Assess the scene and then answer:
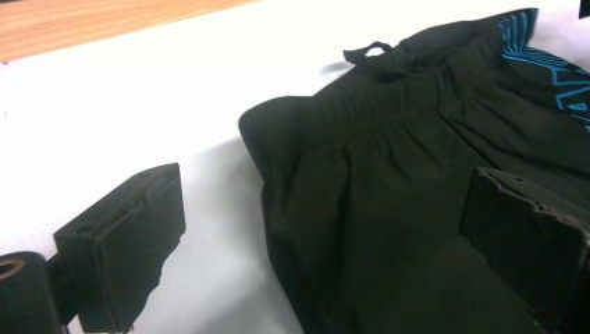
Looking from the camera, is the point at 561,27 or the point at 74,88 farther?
the point at 561,27

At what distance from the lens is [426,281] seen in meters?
0.15

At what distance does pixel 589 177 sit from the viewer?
200mm

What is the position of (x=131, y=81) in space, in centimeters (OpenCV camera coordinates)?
(-10.4, -5.5, 19.2)

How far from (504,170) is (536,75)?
12.5 centimetres

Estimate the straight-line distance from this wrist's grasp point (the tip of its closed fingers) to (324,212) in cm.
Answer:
4.8

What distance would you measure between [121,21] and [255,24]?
0.11m

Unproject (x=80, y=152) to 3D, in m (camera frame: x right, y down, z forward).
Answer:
(-0.115, -0.008, 0.160)

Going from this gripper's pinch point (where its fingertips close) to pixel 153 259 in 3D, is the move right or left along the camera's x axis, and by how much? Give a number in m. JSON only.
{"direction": "left", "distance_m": 0.045}

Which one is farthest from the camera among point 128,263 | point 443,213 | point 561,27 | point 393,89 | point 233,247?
point 561,27

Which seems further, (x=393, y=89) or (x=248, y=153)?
(x=393, y=89)

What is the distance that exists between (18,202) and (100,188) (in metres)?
0.03

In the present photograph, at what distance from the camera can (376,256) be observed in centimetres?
14.9

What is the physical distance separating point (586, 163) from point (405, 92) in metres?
0.14

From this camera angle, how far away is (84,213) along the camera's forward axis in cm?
6.5

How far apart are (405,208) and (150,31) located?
0.21m

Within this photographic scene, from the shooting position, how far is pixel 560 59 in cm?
27.5

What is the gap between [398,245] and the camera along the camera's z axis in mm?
154

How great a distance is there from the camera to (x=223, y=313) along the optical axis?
130 millimetres

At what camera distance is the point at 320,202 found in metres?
0.16

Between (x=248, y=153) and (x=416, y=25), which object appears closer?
(x=248, y=153)

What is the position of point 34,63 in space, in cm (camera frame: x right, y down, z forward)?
(-16.3, -6.5, 18.8)

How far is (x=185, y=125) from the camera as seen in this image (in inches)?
7.08

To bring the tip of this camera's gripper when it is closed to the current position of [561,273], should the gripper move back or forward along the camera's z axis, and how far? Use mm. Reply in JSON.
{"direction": "back", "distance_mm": 53}

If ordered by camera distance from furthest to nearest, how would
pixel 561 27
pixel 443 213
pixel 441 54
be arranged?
pixel 561 27 > pixel 441 54 > pixel 443 213

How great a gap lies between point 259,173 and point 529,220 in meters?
0.13

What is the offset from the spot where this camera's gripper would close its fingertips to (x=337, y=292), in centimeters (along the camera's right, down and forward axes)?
(1.0, 5.0, 2.5)
